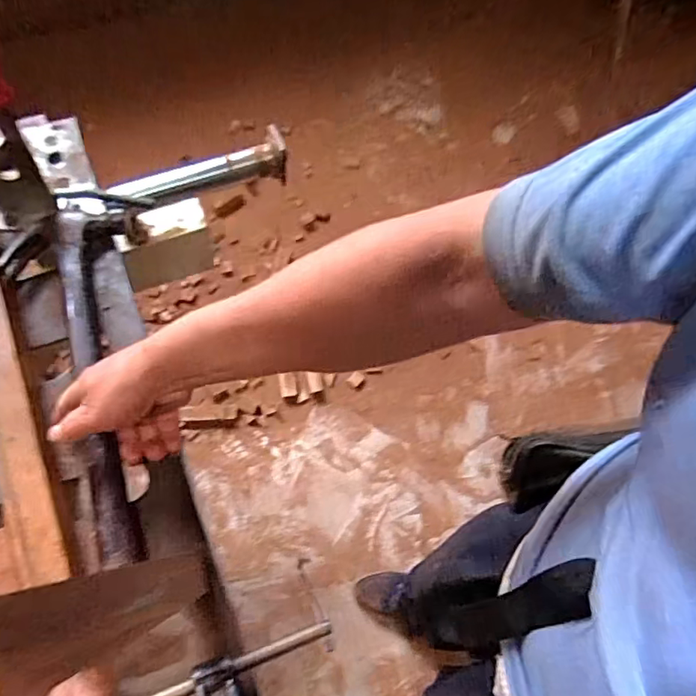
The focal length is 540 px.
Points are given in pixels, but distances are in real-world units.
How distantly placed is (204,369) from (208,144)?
1901mm

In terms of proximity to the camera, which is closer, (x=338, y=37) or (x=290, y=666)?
(x=290, y=666)

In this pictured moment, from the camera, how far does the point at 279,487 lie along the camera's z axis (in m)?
1.31

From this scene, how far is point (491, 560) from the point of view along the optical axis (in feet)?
1.80

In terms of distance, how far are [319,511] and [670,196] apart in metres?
1.16

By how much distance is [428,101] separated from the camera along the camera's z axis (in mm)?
1906

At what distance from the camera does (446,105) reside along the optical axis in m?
1.81

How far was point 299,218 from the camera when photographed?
66.96 inches

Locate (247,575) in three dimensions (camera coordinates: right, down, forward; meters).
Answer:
(-0.241, 0.543, 1.198)

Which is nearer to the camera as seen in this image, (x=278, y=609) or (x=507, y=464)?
(x=507, y=464)

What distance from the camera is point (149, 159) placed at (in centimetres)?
215.7

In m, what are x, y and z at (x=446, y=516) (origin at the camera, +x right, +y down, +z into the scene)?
(0.239, 0.425, 1.319)

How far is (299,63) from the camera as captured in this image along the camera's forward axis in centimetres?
183.3

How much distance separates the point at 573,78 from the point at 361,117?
664mm

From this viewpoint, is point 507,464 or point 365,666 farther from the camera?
point 365,666

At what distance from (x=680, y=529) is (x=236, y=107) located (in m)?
2.03

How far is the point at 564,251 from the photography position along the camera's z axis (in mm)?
286

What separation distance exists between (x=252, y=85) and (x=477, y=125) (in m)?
0.72

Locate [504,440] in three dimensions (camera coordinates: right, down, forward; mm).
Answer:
(398, 249, 1421)

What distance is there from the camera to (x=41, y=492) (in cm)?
42.4

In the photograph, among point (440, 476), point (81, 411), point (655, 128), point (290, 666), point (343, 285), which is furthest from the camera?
point (440, 476)

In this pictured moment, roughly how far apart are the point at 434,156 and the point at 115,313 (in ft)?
4.97

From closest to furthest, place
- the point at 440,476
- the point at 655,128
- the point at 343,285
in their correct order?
the point at 655,128, the point at 343,285, the point at 440,476
